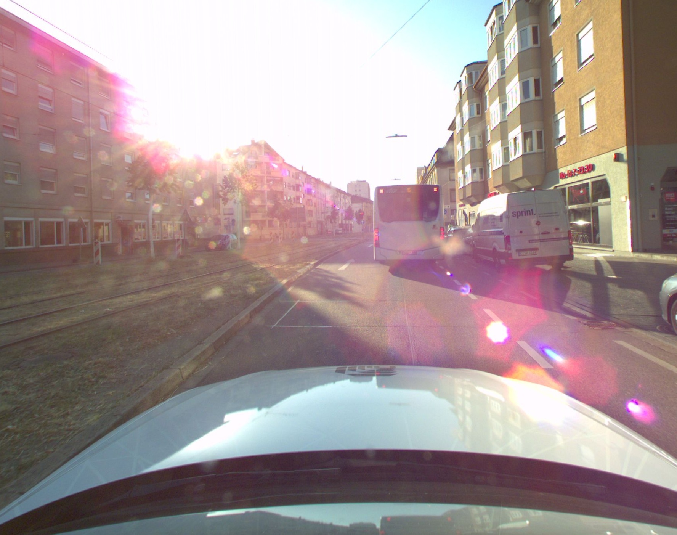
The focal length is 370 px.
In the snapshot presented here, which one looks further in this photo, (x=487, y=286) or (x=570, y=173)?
(x=570, y=173)

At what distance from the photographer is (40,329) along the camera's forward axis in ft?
21.8

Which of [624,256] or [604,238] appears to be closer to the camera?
[624,256]

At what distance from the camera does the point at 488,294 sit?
8.27 m

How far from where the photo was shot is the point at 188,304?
25.9 ft

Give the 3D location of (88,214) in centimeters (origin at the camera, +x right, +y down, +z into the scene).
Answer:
(-1857, -401, 2858)

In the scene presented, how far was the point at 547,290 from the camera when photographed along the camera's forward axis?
845 cm

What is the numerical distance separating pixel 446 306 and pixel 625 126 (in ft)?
35.4

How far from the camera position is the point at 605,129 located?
42.6 feet

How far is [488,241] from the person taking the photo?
1252 cm

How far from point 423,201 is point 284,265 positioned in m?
6.82

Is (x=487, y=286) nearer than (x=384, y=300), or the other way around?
(x=384, y=300)

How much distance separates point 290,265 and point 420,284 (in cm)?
684

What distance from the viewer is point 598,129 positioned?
1347 cm

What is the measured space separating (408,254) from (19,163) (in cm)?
2492

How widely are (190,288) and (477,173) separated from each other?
88.8 ft

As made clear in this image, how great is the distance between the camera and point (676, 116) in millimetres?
11540

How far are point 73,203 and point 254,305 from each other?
87.8ft

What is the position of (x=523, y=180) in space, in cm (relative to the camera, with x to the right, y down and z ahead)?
(1036, -478, 1960)

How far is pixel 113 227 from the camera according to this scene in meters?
31.0

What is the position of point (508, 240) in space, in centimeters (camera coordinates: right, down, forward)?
(505, -80, 1061)

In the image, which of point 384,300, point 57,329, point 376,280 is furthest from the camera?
point 376,280

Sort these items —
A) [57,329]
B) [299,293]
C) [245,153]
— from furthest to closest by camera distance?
[245,153] → [299,293] → [57,329]
